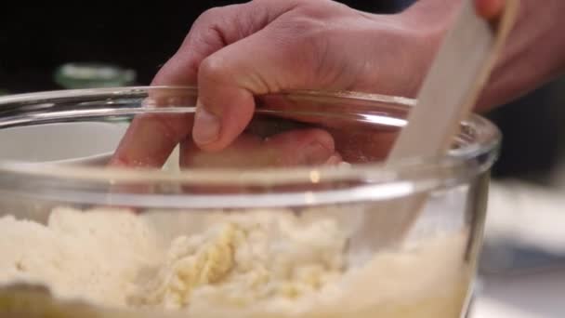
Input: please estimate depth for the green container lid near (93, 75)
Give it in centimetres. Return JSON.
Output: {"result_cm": 104.0}
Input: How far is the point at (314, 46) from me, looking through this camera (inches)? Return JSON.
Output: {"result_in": 24.7}
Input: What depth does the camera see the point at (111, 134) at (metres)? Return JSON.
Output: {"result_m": 0.617}
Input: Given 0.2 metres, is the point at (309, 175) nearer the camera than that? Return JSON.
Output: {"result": false}
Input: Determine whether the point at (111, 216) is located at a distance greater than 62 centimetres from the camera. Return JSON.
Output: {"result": false}
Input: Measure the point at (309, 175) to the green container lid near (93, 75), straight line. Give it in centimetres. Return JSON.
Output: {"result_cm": 65.5}
